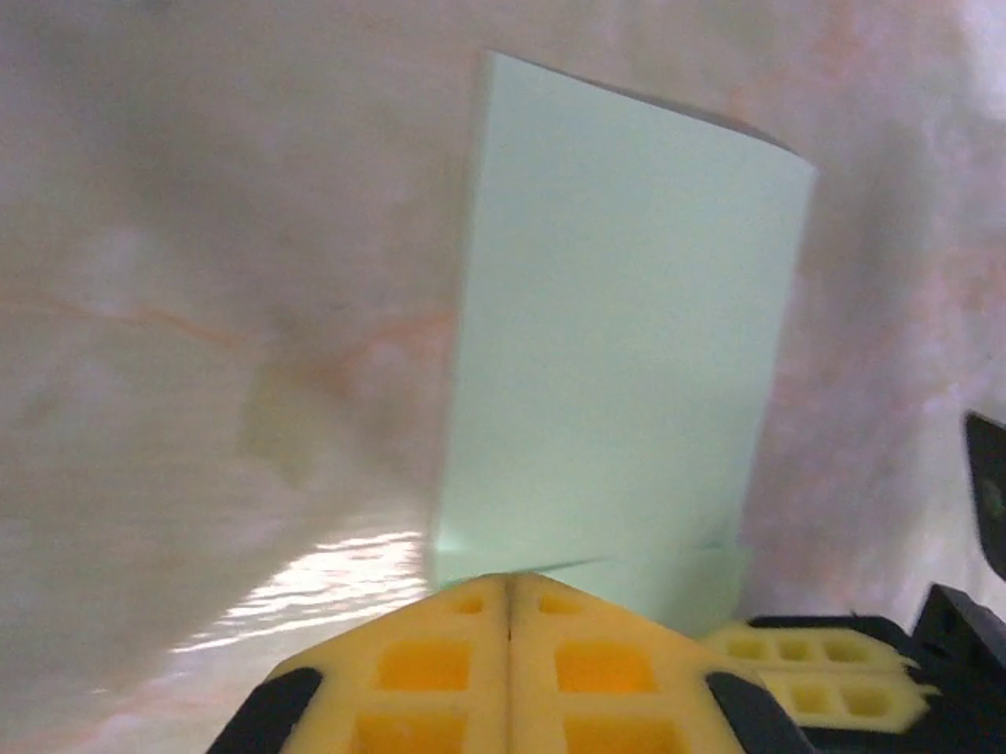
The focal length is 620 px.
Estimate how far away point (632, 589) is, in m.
0.156
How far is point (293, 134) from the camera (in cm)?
8.8
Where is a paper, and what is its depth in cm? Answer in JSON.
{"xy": [637, 226], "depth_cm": 13.2}
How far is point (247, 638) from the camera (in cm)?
9.8
